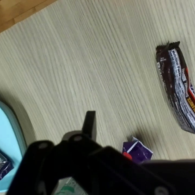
Could you tell me the width of the dark brown peanut bar located at (178, 89) (millimeters)?
Approx. 37 millimetres.
Figure out the length of the dark brown peanut bar located at (178, 89). [millimeters]
Approx. 118 millimetres.
